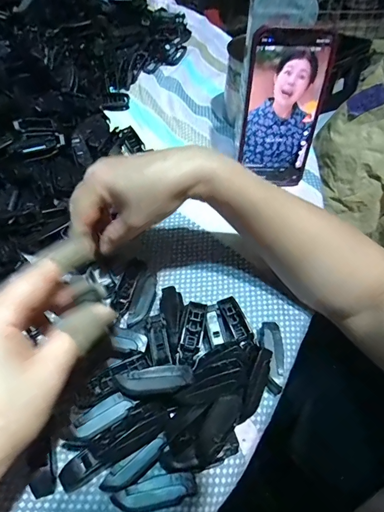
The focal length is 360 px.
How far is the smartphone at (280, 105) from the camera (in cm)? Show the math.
Edge pixels: (313, 27), (273, 183)
Real size across the line of sight ≈ 16.2 cm
Size in pixels = √((313 − 273)² + (183 − 27)²) = 161 px
Distance = focal length × real size ÷ size in pixels = 360 × 16.2 ÷ 161 = 36.2 cm
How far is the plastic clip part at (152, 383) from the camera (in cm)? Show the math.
Edge pixels: (116, 386), (192, 374)
Real size across the line of sight ≈ 5.3 cm
Size in pixels = √((192 − 116)² + (386 − 374)²) = 77 px
Distance = focal length × real size ÷ size in pixels = 360 × 5.3 ÷ 77 = 24.8 cm
